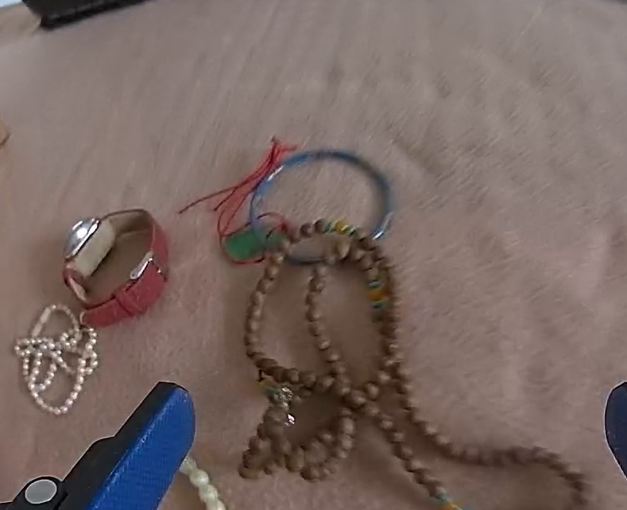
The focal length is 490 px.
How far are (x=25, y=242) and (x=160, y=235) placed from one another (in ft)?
0.39

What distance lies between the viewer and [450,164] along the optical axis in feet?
0.77

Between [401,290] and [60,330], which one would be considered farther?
[60,330]

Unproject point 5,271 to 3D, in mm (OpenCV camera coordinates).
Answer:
(-201, 12, 272)

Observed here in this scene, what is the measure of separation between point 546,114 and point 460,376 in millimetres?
158

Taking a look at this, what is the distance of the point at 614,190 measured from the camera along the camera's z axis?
206mm

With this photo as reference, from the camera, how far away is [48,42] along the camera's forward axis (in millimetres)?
450

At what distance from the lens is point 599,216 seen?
20.0 centimetres

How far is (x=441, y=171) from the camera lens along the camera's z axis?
235mm

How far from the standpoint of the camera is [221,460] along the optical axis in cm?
18.4

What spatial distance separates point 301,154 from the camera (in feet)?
0.85

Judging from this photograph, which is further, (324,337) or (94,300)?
(94,300)

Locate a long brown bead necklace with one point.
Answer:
(346, 350)

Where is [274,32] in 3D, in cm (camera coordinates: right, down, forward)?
(-3.4, -16.6, 34.2)

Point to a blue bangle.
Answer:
(323, 199)

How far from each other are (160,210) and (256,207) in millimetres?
60

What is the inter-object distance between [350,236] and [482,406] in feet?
0.31

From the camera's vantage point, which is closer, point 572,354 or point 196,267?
point 572,354

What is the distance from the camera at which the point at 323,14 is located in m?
0.34
